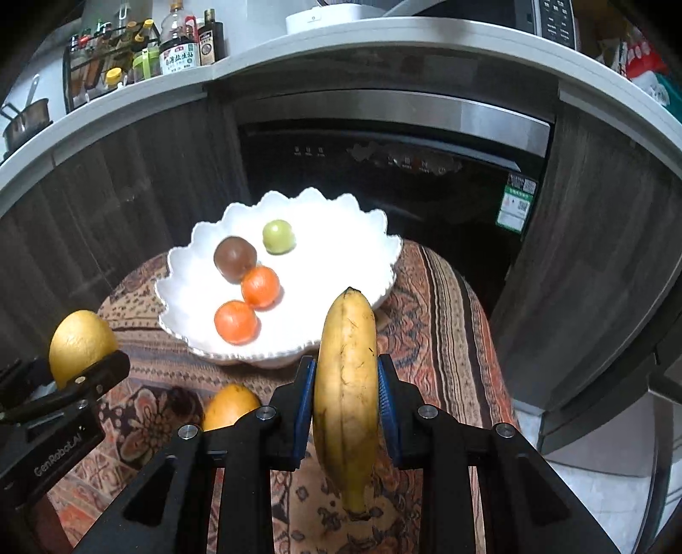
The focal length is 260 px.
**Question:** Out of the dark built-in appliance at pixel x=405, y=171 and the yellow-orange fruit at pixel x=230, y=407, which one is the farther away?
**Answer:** the dark built-in appliance

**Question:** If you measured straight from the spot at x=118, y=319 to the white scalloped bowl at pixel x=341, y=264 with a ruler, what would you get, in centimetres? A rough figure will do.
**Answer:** approximately 36 centimetres

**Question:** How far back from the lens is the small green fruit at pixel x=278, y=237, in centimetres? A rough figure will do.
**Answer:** approximately 35 centimetres

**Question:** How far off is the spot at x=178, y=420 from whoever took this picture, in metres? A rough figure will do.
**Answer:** approximately 0.20 metres

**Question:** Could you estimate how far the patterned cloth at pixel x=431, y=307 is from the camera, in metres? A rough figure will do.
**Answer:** approximately 0.29 metres

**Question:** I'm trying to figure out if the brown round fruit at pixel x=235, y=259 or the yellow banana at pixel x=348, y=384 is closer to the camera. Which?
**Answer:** the yellow banana

